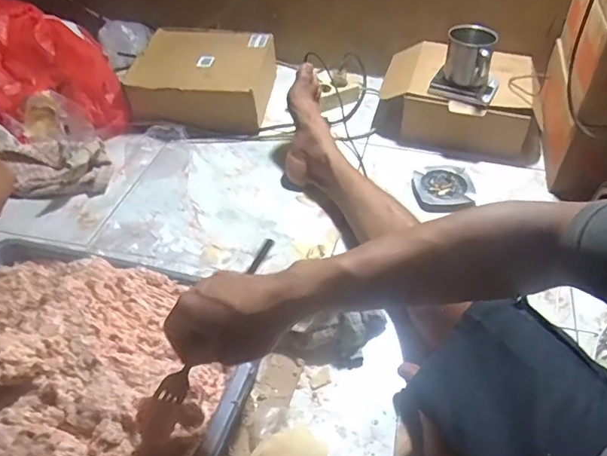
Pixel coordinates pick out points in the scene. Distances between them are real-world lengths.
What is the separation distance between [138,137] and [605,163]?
0.90 metres

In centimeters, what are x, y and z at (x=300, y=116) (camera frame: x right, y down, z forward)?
(-0.1, -20.4, 94.2)

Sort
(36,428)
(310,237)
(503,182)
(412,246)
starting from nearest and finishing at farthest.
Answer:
(412,246), (36,428), (310,237), (503,182)

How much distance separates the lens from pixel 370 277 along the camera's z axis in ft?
1.26

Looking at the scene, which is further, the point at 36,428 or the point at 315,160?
the point at 315,160

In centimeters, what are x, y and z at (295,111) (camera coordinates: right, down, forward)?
(-0.9, -21.5, 95.6)

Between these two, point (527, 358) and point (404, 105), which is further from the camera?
point (404, 105)

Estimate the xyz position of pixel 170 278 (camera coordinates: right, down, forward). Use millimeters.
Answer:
(-162, 65, 644)

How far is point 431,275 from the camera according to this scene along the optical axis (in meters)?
0.40

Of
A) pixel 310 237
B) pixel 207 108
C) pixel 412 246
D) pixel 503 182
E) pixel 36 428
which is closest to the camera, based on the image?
pixel 412 246

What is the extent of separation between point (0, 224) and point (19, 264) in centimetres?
29.1

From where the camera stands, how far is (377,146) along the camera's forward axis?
1.04 m

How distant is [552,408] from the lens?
493 millimetres

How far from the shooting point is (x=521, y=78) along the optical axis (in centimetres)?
104.3

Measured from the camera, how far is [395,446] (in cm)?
59.0

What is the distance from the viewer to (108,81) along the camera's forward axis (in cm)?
116.1

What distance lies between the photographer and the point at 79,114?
1.09 m

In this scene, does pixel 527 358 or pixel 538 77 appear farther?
pixel 538 77

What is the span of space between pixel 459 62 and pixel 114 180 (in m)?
0.69

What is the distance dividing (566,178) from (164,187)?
0.76 m

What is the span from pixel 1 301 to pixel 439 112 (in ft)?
2.56

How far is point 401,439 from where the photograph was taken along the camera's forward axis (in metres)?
0.59

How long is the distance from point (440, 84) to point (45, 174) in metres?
0.74
